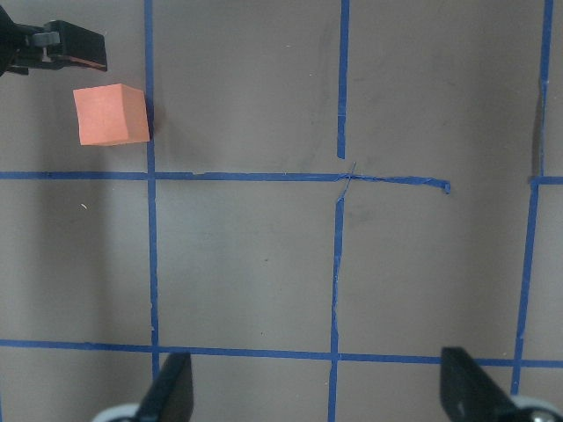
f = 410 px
How far away does pixel [433, 73] sit from the point where this was shot?
A) 492 millimetres B) 287 millimetres

A

What is the depth value of pixel [457, 51]?
A) 487 millimetres B) 739 millimetres

A

What distance separates pixel [486, 197] from the camera?
A) 321 millimetres B) 505 millimetres

B

Say the depth of pixel [252, 338].
A) 974 millimetres B) 1737 millimetres C) 306 millimetres D) 546 millimetres

D

From the camera, how far is pixel [519, 398]?
A) 821 millimetres B) 1273 millimetres C) 342 millimetres D) 530 millimetres

D

